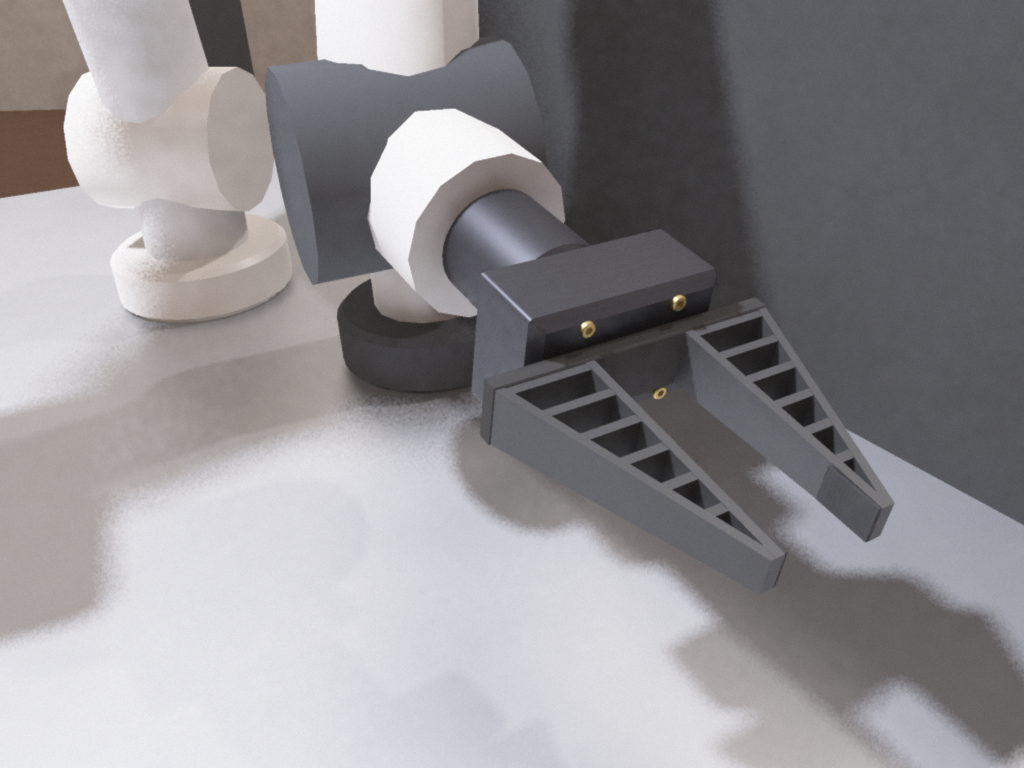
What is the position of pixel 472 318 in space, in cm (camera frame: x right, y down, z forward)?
(-2.2, -3.7, 56.0)

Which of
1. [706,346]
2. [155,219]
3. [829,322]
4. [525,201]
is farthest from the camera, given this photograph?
[155,219]

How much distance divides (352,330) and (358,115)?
8.52 inches

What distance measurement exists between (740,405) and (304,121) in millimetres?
184

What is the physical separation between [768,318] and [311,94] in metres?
0.181

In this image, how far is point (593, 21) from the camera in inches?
22.50

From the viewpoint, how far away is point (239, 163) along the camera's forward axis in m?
0.639

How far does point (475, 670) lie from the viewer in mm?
377

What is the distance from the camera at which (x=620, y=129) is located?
0.582m

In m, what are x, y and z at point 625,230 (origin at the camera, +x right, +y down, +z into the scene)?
(0.070, -0.095, 0.610)

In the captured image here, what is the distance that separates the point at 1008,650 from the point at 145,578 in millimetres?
354

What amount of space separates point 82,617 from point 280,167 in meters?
0.207

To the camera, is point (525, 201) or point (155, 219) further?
point (155, 219)

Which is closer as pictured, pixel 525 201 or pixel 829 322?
pixel 525 201

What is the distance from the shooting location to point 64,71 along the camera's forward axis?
423.4cm

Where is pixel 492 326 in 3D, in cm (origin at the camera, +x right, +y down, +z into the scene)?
(-0.6, -1.7, 29.6)

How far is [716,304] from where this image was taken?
0.559 meters

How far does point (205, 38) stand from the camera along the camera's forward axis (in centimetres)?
221.1

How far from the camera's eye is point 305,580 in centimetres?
42.8

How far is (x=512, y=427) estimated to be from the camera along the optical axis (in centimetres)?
27.3

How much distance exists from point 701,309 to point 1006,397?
189 millimetres

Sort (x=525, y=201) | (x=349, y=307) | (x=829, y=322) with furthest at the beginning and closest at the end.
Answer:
(x=349, y=307)
(x=829, y=322)
(x=525, y=201)

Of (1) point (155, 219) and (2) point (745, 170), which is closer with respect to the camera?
(2) point (745, 170)
